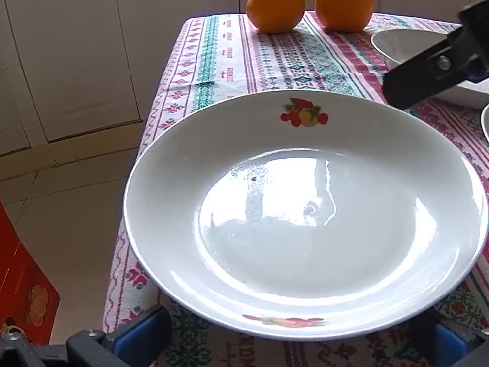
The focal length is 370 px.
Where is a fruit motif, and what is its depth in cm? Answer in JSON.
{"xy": [300, 113], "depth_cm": 24.1}
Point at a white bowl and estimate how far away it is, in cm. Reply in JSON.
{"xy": [335, 226], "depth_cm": 19.0}
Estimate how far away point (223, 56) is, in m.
0.373
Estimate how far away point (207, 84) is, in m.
0.320
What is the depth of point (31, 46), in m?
0.843
